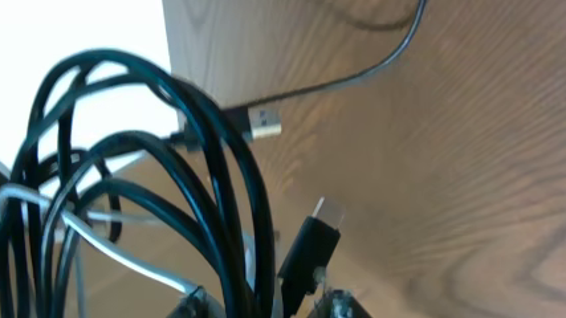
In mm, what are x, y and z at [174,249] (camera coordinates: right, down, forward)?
(-254, 212, 984)

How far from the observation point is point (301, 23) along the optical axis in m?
0.396

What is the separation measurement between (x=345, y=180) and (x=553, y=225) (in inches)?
8.98

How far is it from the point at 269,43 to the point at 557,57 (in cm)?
28.9

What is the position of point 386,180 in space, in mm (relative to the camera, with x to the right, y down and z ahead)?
(99, 21, 420)

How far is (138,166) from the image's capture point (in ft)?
3.390

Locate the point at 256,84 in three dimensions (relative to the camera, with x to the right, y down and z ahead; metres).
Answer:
(-0.034, -0.094, 0.547)

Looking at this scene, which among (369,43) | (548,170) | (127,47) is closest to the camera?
(548,170)

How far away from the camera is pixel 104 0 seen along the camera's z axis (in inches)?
23.70

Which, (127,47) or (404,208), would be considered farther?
(127,47)

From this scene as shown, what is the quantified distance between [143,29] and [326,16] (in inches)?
17.40

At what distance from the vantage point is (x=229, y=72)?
595 mm

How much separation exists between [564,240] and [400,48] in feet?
0.547

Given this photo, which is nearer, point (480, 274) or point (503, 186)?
point (503, 186)

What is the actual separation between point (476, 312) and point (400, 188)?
139mm

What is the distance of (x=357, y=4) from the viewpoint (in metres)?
0.327

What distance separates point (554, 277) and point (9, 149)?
0.801 meters

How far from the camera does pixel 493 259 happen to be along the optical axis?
353mm

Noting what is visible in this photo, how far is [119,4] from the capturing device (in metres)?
0.627

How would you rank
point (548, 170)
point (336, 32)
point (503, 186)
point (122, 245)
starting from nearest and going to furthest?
point (548, 170) < point (503, 186) < point (336, 32) < point (122, 245)

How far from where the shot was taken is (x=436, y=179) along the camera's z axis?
0.358m

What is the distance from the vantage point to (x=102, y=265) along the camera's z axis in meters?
0.945

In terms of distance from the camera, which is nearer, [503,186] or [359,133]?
[503,186]
